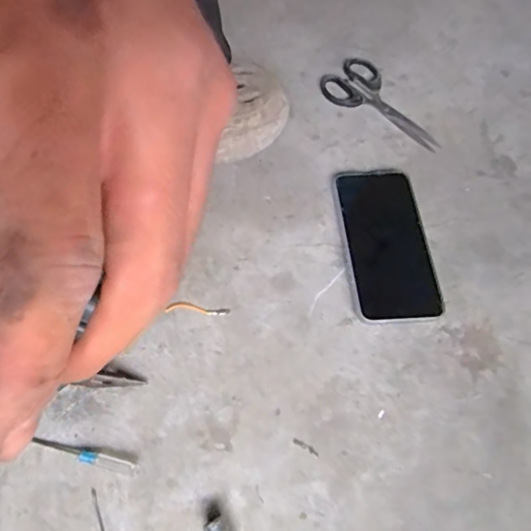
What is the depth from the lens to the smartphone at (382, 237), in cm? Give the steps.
Edges: (374, 170), (402, 320)
Real size parallel to the image plane ≈ 15.3 cm
Apparent size = √((402 - 374)² + (320 - 170)²) = 153 px
Focal length ≈ 470 px
Distance from the camera = focal length · real size / apparent size = 470 · 15.3 / 153 = 47.0 cm
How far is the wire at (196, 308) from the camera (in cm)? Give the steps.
Edges: (166, 306), (230, 310)
Real size parallel to the image plane ≈ 6.2 cm
Apparent size = √((230 - 166)² + (310 - 306)²) = 64 px
Distance from the camera = focal length · real size / apparent size = 470 · 6.2 / 64 = 45.5 cm
